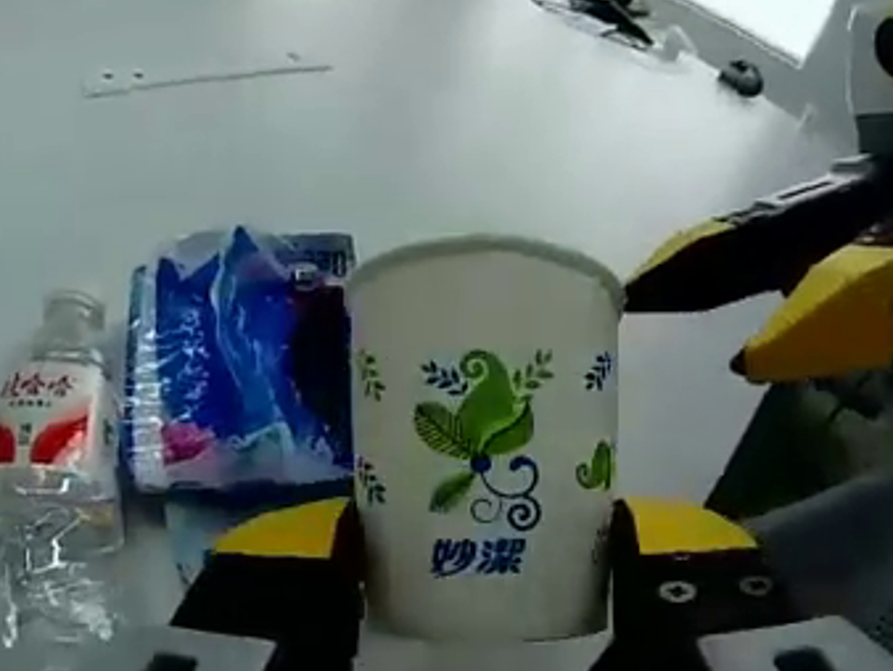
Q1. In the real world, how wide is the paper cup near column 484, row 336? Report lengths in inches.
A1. The paper cup near column 484, row 336: about 2.0in.

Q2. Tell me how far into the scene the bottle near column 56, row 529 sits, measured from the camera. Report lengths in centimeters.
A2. I'd say 12.7cm.

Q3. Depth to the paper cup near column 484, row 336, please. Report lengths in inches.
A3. I'd estimate 4.0in.

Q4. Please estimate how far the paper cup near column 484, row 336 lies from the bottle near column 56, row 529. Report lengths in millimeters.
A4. Roughly 164mm.

